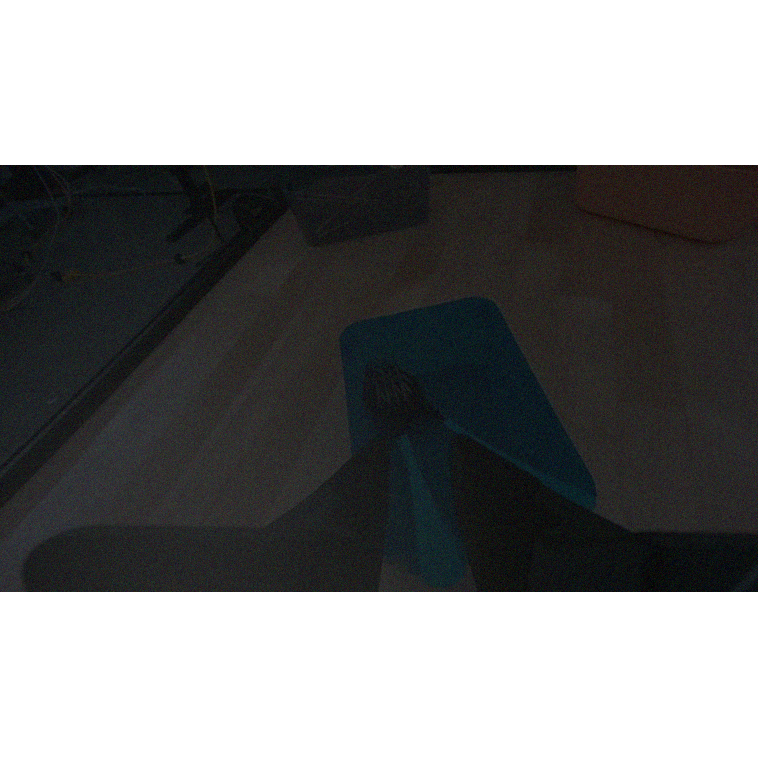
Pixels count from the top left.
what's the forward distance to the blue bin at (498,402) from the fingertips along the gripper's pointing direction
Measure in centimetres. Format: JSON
{"estimate_cm": 19.7}
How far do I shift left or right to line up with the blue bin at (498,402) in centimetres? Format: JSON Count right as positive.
{"right_cm": 8.5}
